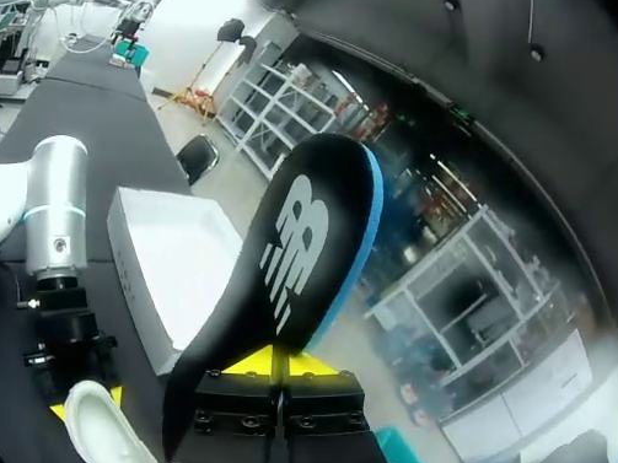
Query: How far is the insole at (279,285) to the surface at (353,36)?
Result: 4536 mm
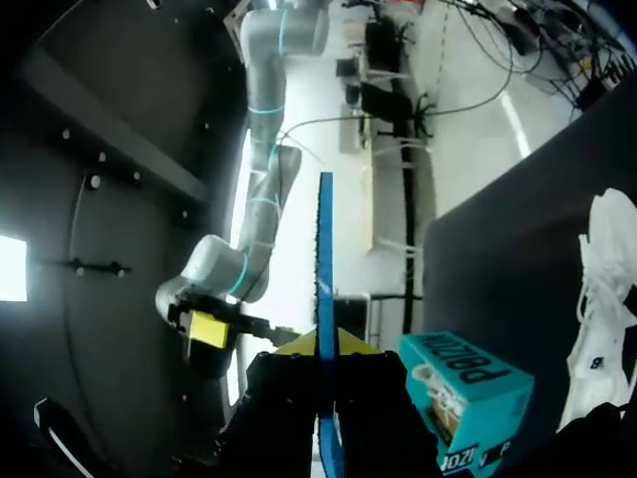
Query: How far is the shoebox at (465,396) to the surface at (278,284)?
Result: 3014 mm
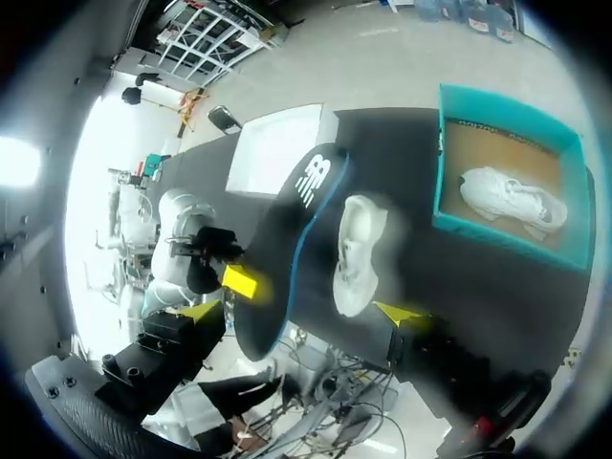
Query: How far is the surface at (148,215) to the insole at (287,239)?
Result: 4190 mm
